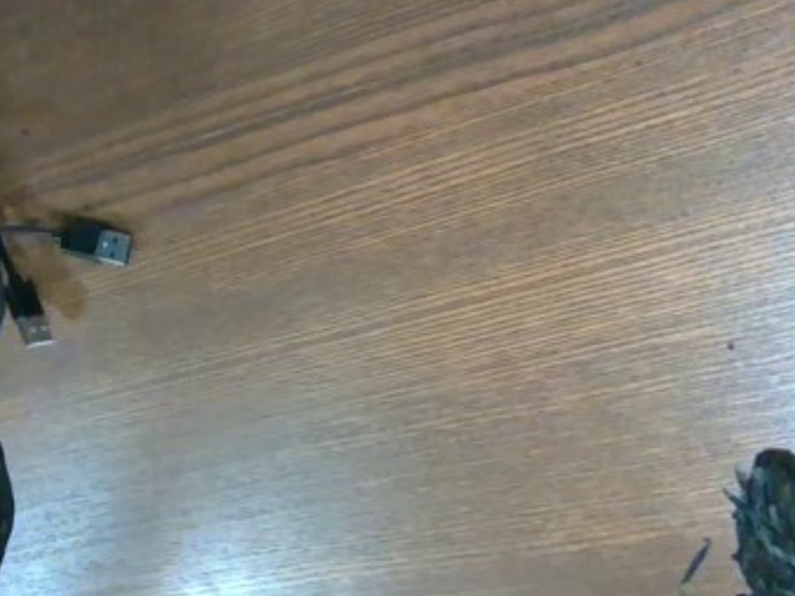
Straight-line range from the fingertips to the small plug at 99,242: 0.252 metres.
